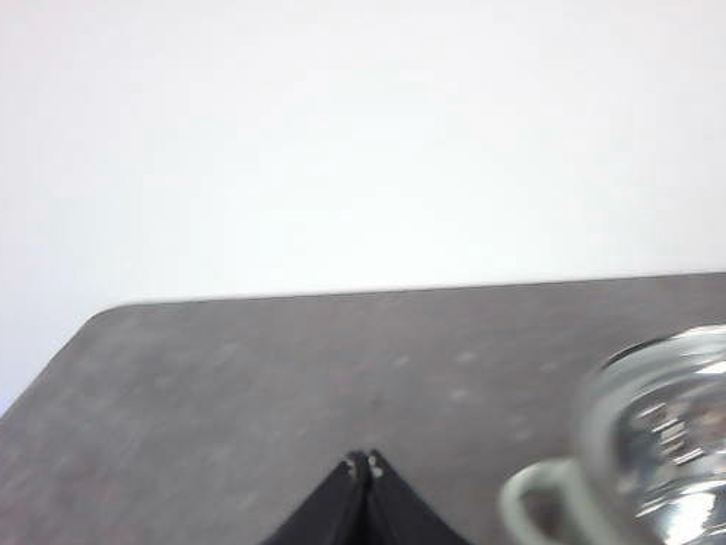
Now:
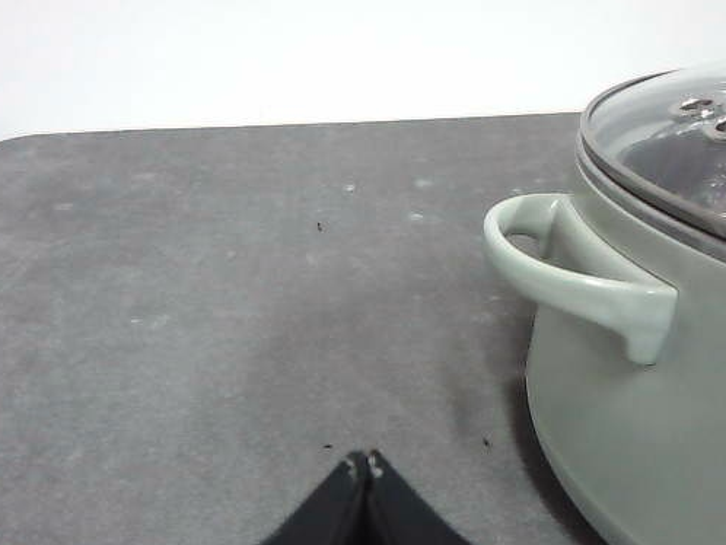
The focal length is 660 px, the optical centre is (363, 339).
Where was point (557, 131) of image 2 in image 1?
[582, 302]
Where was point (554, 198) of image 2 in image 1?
[558, 464]
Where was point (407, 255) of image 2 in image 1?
[451, 436]
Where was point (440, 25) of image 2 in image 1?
[481, 210]
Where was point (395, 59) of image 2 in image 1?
[442, 237]
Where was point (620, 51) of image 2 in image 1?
[643, 227]
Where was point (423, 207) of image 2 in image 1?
[465, 384]
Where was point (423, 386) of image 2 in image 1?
out of view
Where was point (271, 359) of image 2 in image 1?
hidden
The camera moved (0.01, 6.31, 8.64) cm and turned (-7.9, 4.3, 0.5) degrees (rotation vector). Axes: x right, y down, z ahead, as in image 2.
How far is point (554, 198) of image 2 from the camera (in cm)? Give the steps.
Match in image 1: (558, 464)
Lens distortion: small
With the camera's turn undone = (558, 464) rotated by (7.9, -4.3, -0.5) degrees = (503, 369)
Parallax in y = 369 - 198 = 171 px
Pixels from centre = 369 - 339 = 30 px
Depth = (focal length × move down - pixels from centre × move ahead) / parallax = (660 × 6.31 - 30 × 8.64) / 171 = (4164.6 - 259.2) / 171 = 3905.4 / 171 = 22.8 cm
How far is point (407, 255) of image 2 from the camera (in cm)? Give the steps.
Match in image 1: (451, 436)
Lens distortion: small
With the camera's turn undone = (451, 436) rotated by (7.9, -4.3, -0.5) degrees = (401, 343)
Parallax in y = 343 - 255 = 88 px
Pixels from centre = 343 - 339 = 4 px
Depth = (focal length × move down - pixels from centre × move ahead) / parallax = (660 × 6.31 - 4 × 8.64) / 88 = (4164.6 - 34.56) / 88 = 4130.04 / 88 = 46.9 cm
